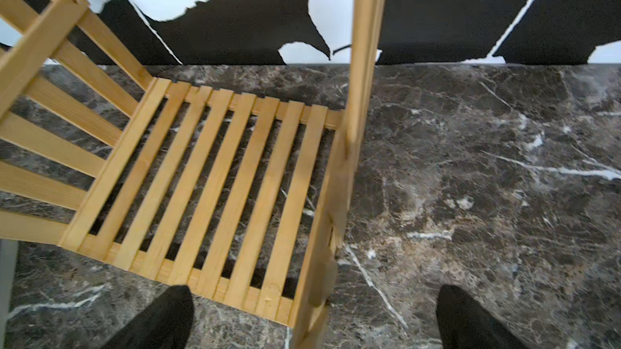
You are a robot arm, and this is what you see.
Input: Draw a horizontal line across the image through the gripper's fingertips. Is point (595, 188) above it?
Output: yes
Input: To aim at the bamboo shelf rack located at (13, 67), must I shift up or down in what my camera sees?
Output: up
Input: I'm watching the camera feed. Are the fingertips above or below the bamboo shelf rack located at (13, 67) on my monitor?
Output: below
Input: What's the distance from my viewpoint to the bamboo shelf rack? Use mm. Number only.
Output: 209
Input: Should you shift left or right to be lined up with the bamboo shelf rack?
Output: left
